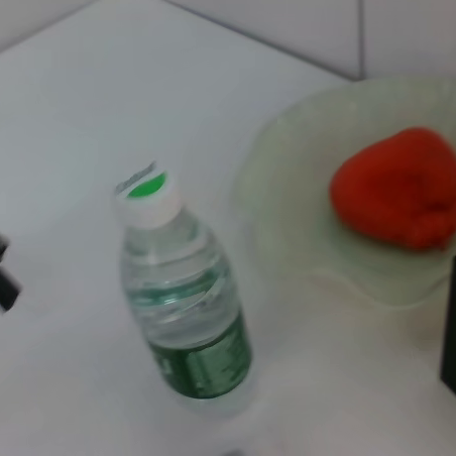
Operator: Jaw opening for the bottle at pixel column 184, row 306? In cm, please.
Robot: 5.7 cm
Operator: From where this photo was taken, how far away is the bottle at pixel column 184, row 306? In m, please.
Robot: 0.307 m
